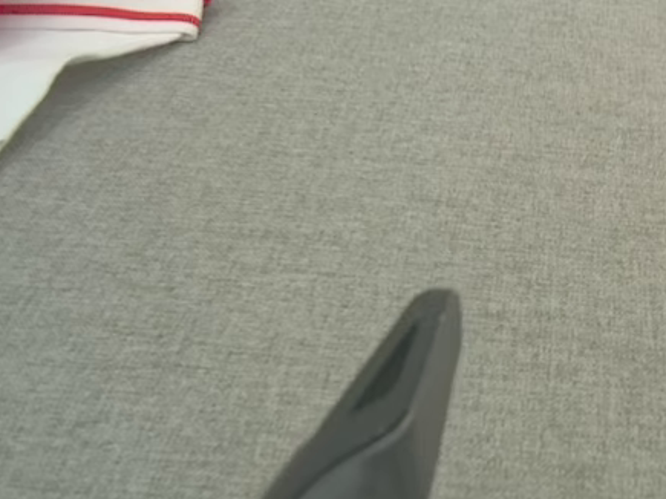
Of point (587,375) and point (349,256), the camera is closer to point (587,375).
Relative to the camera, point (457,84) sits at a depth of 240 millimetres.
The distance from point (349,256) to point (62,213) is 77 millimetres.
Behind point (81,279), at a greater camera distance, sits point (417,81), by 41 millimetres.
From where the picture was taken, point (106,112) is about 254 millimetres away.
